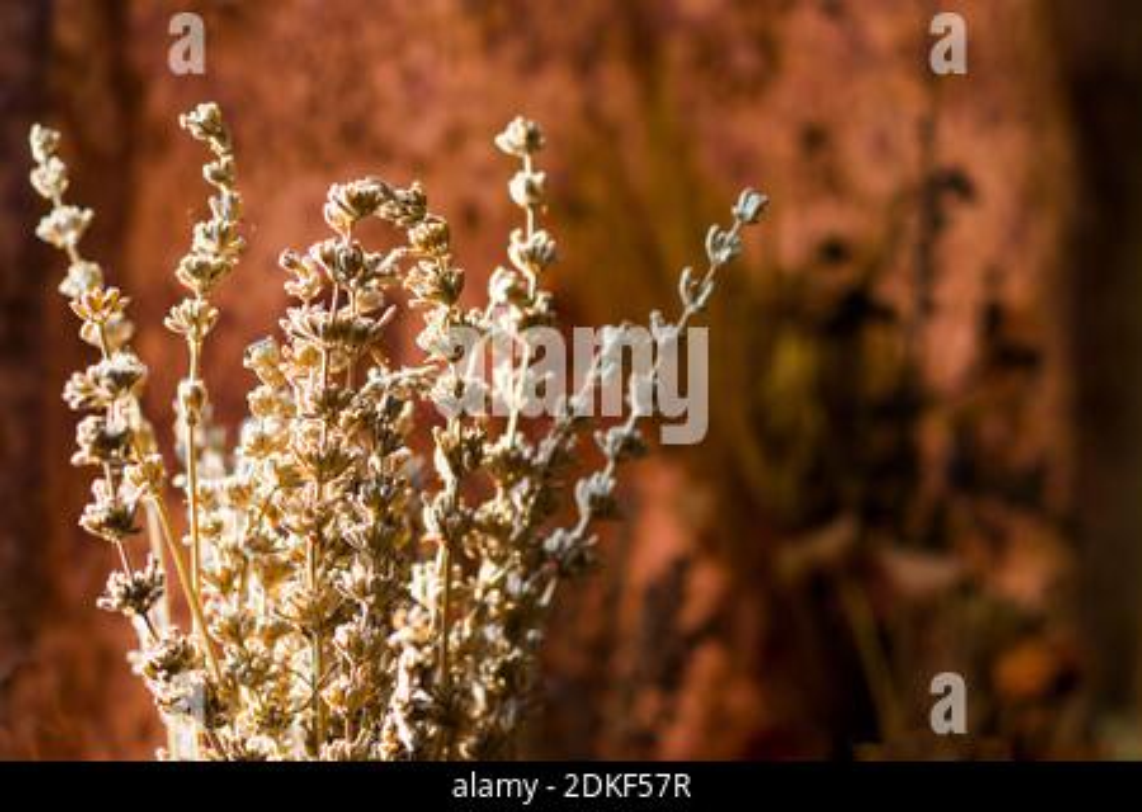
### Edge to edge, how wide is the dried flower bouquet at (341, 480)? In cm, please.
15.0

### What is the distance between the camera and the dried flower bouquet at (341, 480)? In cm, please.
63.3

